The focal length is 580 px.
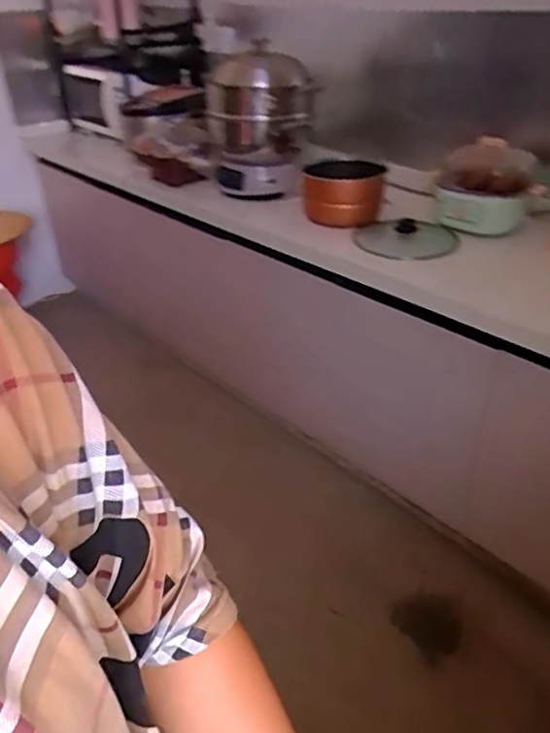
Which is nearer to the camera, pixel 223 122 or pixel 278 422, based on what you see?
pixel 223 122

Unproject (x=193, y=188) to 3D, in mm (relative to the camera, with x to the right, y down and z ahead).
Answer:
(-253, -556, 1819)

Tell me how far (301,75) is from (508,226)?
66.8cm

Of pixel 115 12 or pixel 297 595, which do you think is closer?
pixel 297 595

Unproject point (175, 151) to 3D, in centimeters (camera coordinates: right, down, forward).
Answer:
(-29.3, -63.2, 171.4)

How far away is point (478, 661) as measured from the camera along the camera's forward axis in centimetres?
129.4

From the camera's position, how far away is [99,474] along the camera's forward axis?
296 mm

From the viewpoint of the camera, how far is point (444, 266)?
4.610ft

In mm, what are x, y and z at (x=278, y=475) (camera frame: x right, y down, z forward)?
(11, 363, 1939)

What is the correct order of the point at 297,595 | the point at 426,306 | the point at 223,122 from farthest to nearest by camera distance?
the point at 223,122 > the point at 297,595 > the point at 426,306

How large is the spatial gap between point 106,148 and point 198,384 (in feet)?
3.076

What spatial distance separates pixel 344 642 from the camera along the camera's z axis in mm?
1421

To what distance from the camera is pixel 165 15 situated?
213.0 cm

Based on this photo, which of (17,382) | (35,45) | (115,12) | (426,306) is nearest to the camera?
(17,382)

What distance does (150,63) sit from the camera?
84.53 inches

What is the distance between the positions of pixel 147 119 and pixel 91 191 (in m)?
0.418

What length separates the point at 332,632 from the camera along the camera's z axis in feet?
4.729

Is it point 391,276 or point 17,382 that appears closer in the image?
point 17,382

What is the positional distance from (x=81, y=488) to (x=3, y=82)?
2.560 meters

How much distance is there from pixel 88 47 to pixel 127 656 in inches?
95.57

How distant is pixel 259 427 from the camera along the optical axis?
6.682 ft

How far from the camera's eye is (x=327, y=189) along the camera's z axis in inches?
60.20

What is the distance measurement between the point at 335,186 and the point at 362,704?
48.87 inches
